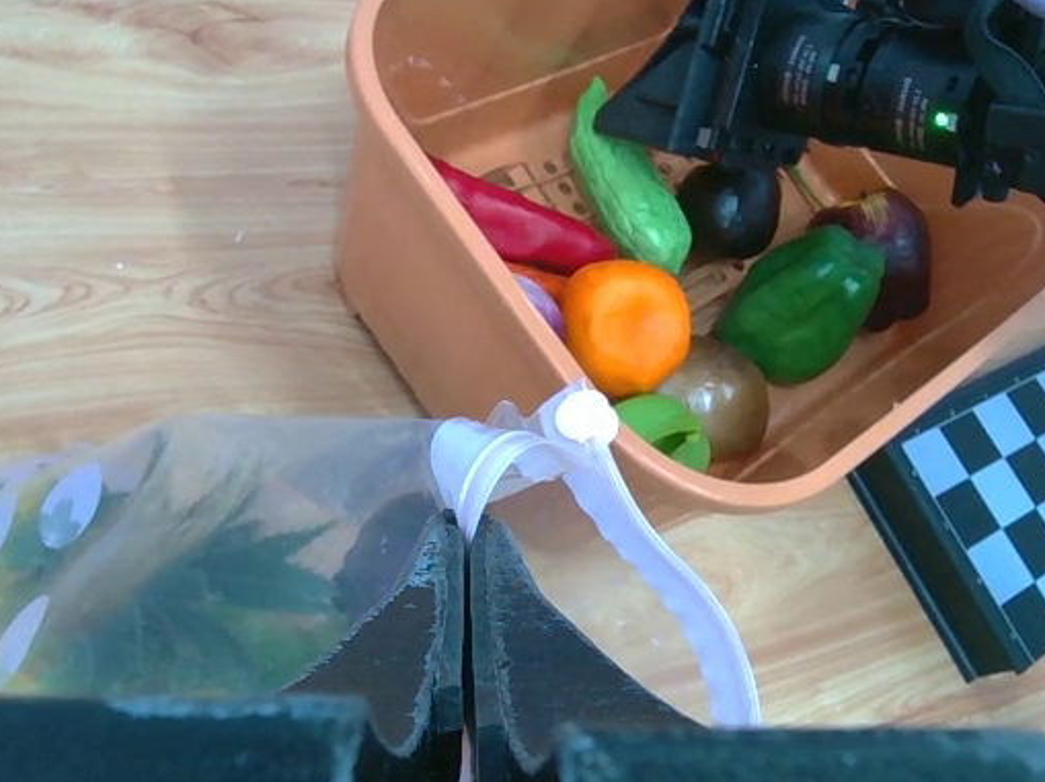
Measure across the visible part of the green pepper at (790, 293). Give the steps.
Real size ≈ 6.9 cm
Endpoints: (749, 269), (856, 333)
Size in pixels = √((856 - 749)² + (333 - 269)²) = 125 px
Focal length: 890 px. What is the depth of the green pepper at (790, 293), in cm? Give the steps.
Distance = focal length · real size / size in pixels = 890 · 6.9 / 125 = 49.1 cm
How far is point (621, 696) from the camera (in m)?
0.079
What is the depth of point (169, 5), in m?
0.527
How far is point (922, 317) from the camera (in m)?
0.544
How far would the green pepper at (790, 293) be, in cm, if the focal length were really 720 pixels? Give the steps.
Distance = focal length · real size / size in pixels = 720 · 6.9 / 125 = 39.7 cm
